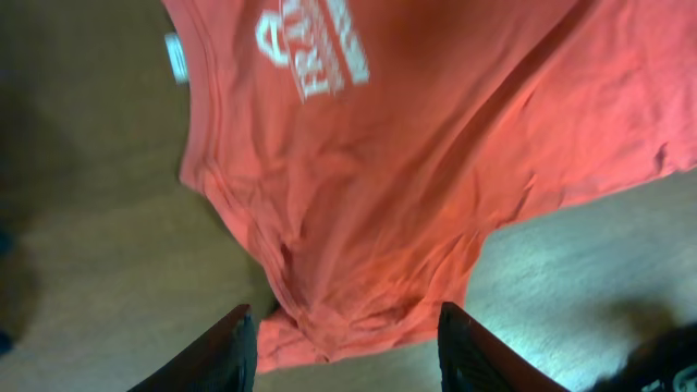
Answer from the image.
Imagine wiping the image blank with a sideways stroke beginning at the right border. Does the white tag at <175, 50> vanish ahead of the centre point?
no
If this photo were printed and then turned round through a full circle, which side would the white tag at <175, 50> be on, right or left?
left
